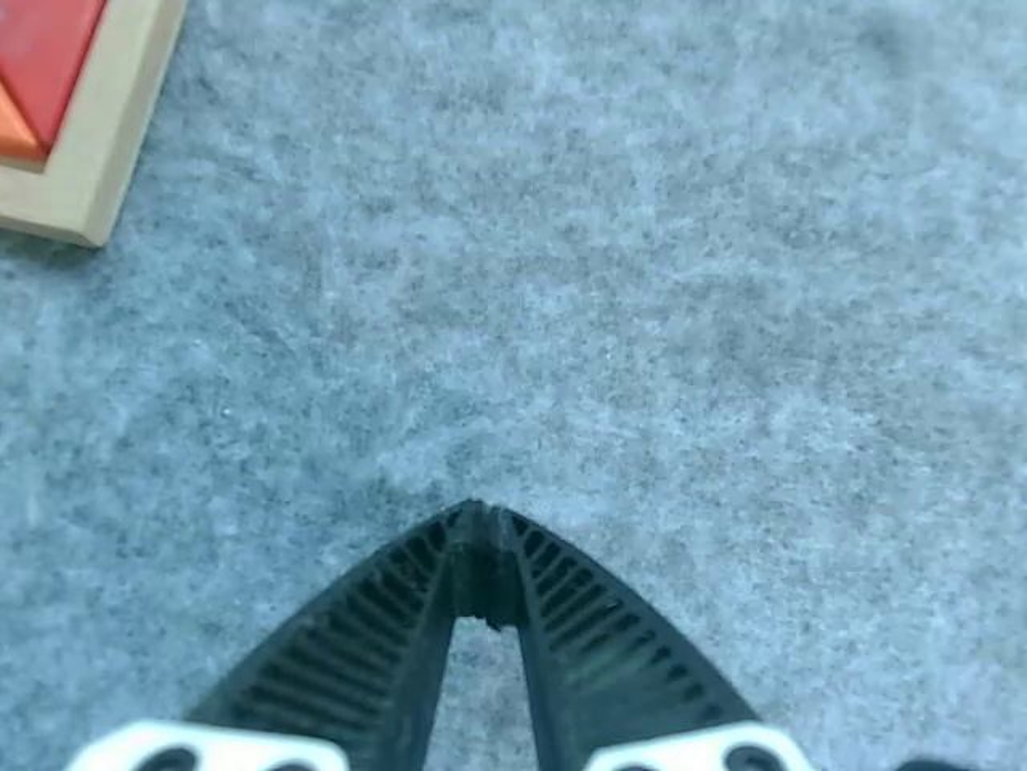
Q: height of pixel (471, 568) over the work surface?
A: 0.9 inches.
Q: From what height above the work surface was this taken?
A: 5.4 inches.
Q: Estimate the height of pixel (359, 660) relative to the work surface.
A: 1.7 inches.
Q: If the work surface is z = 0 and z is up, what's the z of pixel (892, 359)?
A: 0.0 inches.
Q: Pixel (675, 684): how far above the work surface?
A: 1.9 inches.
